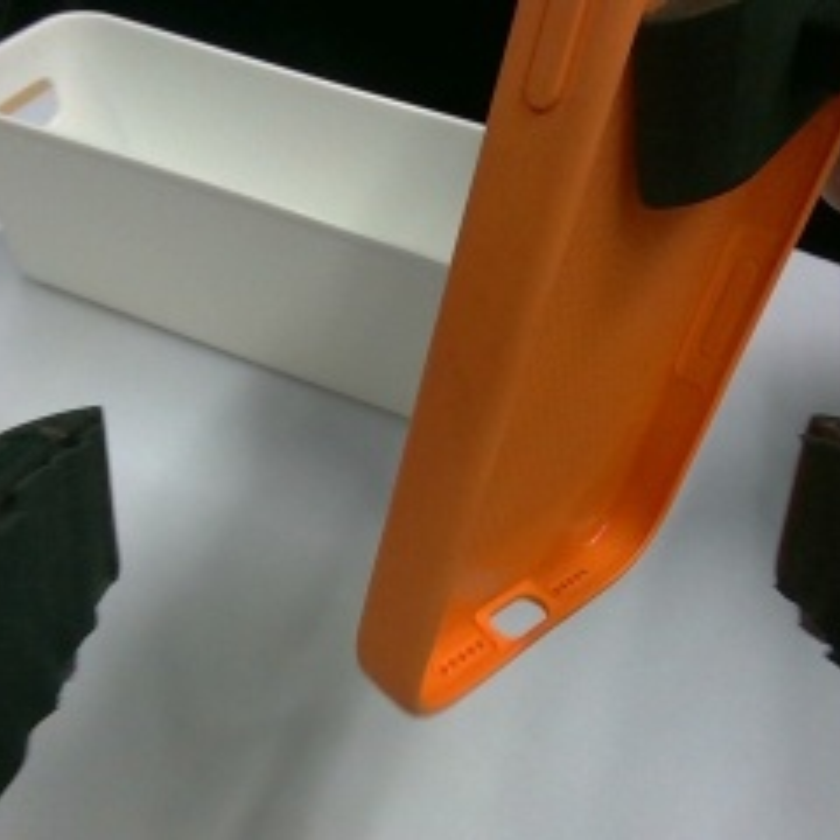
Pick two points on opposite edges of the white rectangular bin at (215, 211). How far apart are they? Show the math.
Real size ~ 12.5 cm
Edge pixels: (156, 322), (236, 54)
Apparent size = sqrt((236 - 156)**2 + (322 - 54)**2) = 280 px
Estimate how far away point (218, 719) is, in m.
0.245
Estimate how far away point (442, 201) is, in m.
0.344
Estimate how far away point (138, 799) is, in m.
0.228
